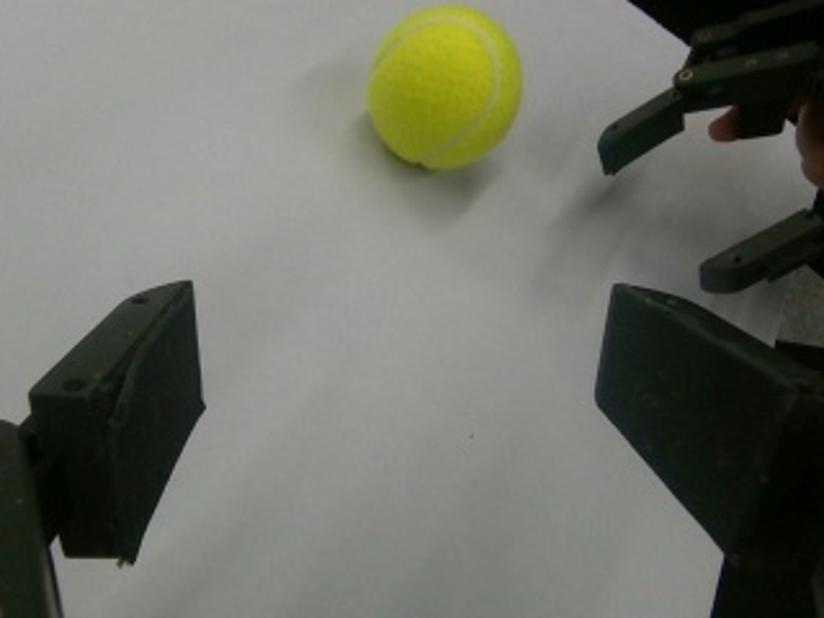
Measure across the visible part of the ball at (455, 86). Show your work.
Real size ≈ 6.2 cm
Edge pixels: (369, 86), (521, 86)
Size in pixels = 521 − 369 = 152 px
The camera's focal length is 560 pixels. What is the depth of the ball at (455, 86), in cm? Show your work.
Distance = focal length × real size ÷ size in pixels = 560 × 6.2 ÷ 152 = 22.8 cm
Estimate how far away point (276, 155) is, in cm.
24.5
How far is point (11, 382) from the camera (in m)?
0.175
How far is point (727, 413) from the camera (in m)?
0.075
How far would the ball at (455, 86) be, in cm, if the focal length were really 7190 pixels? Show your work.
Distance = focal length × real size ÷ size in pixels = 7190 × 6.2 ÷ 152 = 293.3 cm
